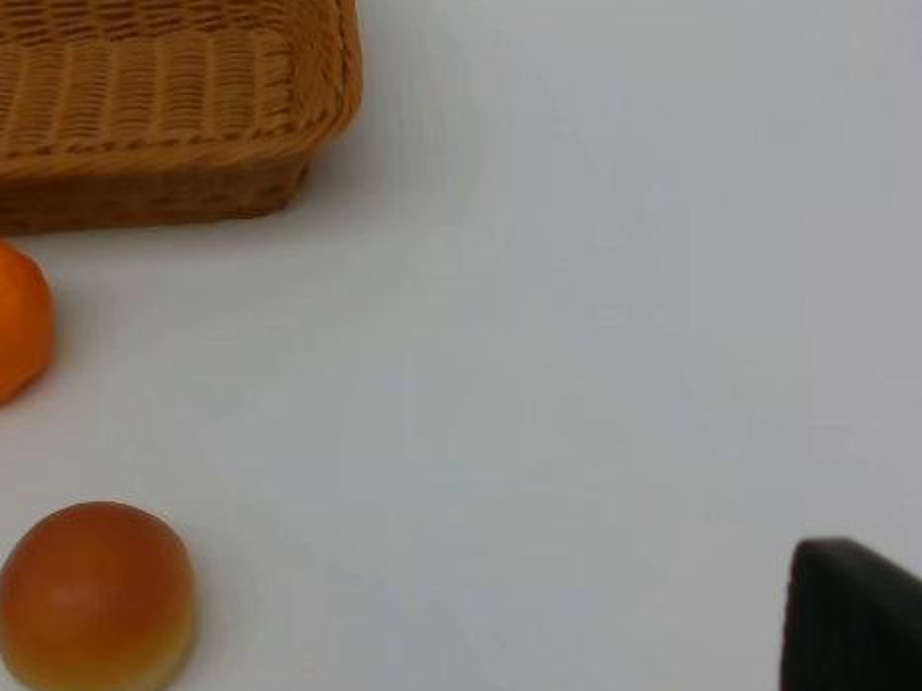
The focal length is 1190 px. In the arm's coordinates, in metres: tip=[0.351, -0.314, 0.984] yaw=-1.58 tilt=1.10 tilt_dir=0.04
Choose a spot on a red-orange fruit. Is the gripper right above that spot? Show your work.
Red-orange fruit: pixel (93, 601)
Where the gripper would land: below the image
Gap right in the image ≈ -0.088 m
Gap up in the image ≈ 0.111 m
Image right, in the arm's axes = (cos(yaw), sin(yaw)) = (cos(-1.58), sin(-1.58)) = (-0.009, -1.000)
Image up, in the arm's axes = (-sin(yaw), cos(yaw)) = (1.000, -0.009)
Move = gap right × image right + gap up × image up = -0.088 × (-0.009, -1.000) + 0.111 × (1.000, -0.009) = (0.112, 0.087) m
New position = tip + move = (0.351, -0.314) + (0.112, 0.087) = (0.463, -0.227) m
Distance to move = √(0.112² + 0.087²) = 0.142 m
Lined up (within 0.02 m)? 0.142 ≥ 0.02, so no
